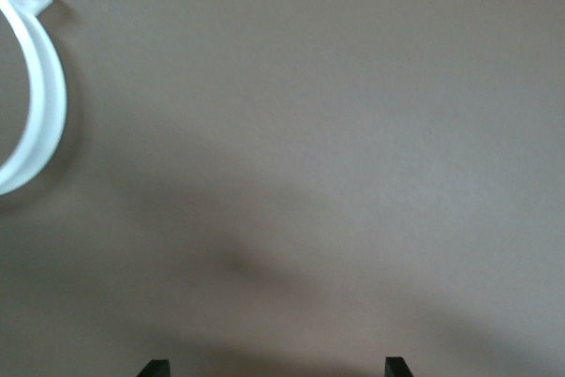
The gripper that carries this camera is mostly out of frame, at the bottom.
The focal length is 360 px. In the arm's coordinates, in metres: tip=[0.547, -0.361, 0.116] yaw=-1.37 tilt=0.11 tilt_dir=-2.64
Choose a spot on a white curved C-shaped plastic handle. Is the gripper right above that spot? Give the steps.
White curved C-shaped plastic handle: pixel (47, 116)
Going straight down, the gripper lands at: (284, 277)
Gap right in the picture ≈ -0.158 m
Gap up in the picture ≈ 0.123 m
Picture right, in the arm's axes = (cos(yaw), sin(yaw)) = (cos(-1.37), sin(-1.37)) = (0.199, -0.980)
Picture up, in the arm's axes = (-sin(yaw), cos(yaw)) = (0.980, 0.199)
Move = gap right * picture right + gap up * picture up = -0.158 * (0.199, -0.980) + 0.123 * (0.980, 0.199) = (0.089, 0.179) m
New position = tip + move = (0.547, -0.361) + (0.089, 0.179) = (0.636, -0.182) m
Distance to move = sqrt(0.089^2 + 0.179^2) = 0.200 m
Lined up (within 0.02 m)? 0.200 >= 0.02, so no
